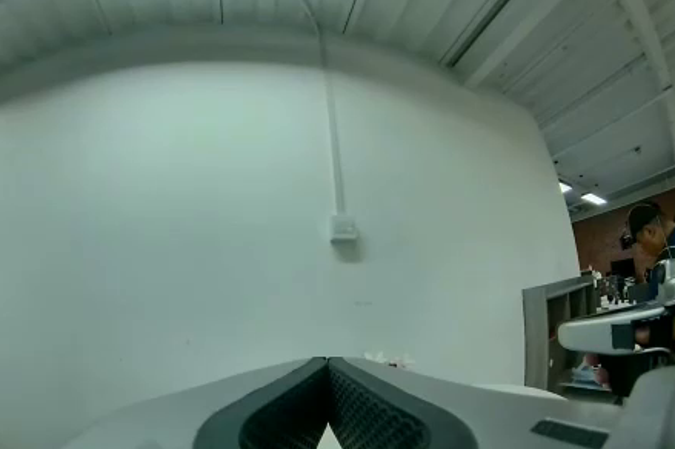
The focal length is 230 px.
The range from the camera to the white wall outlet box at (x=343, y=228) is 778 mm.
